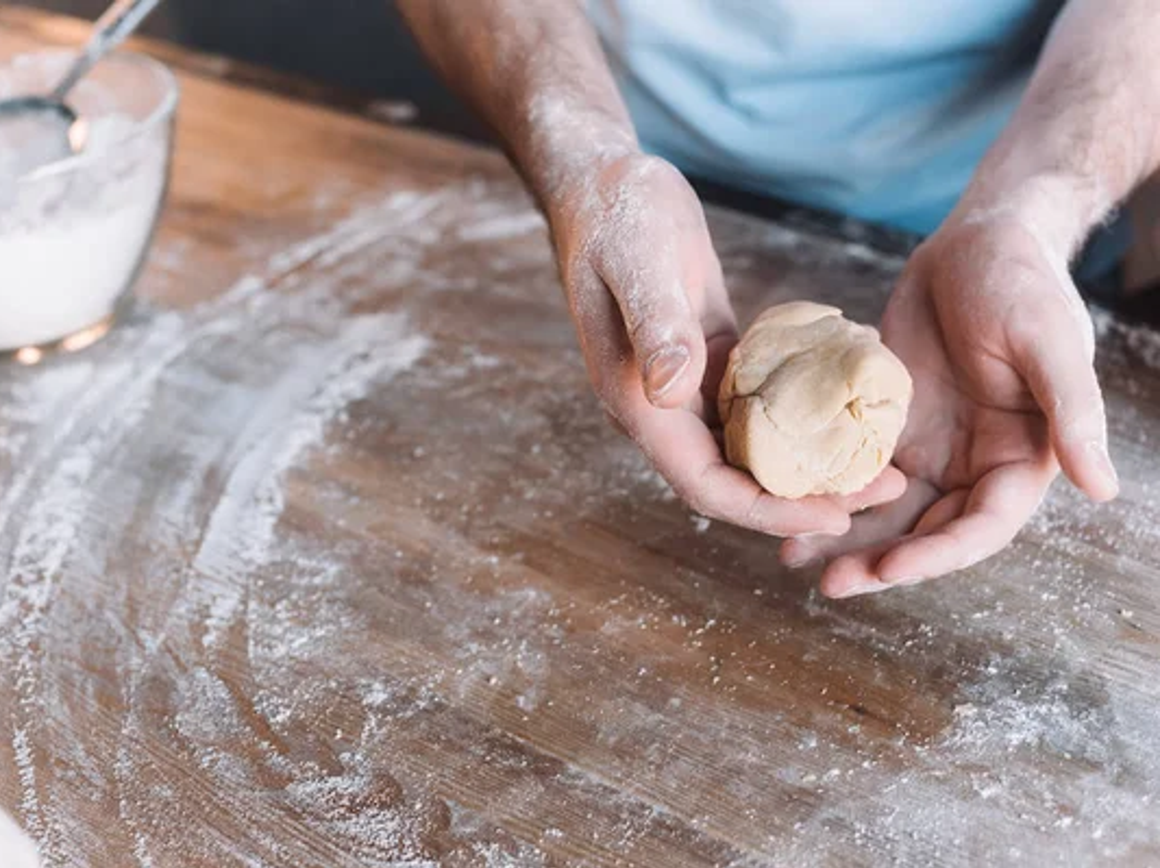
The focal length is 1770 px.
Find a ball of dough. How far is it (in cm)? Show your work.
Pixel: (812, 401)
Edge pixels: (791, 303), (832, 492)
Span in pixels = √((832 - 791)² + (492 - 303)²) = 193 px
Actual span ≈ 7.5 cm
Distance from the camera = focal length · actual span / span in pixels = 1770 · 7.5 / 193 = 68.8 cm
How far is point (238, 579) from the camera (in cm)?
73.1
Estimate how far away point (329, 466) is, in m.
0.790
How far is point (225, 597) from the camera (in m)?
0.723
